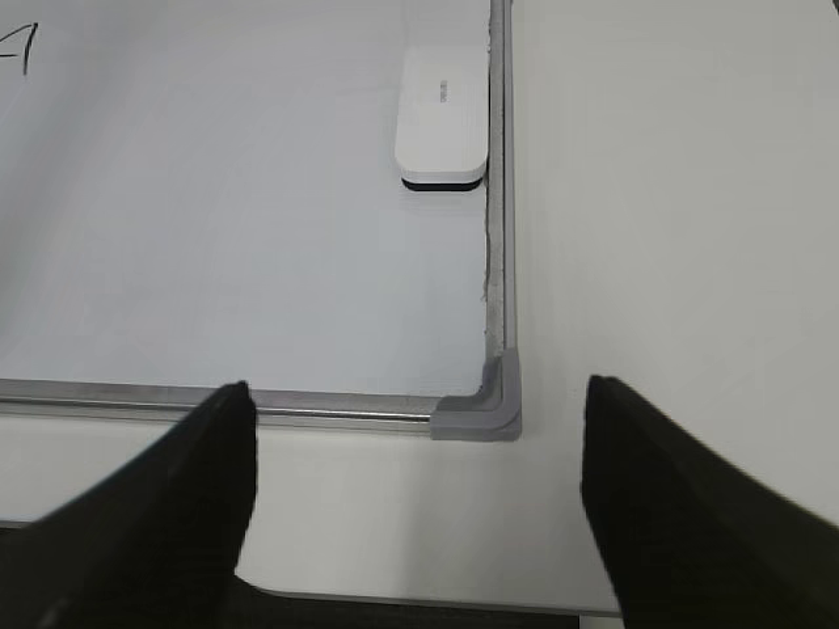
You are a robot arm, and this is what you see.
left shift needed to align gripper with the grey corner cap? nope
Is the gripper going to be short of the grey corner cap even after moving 10 cm in the direction it points? yep
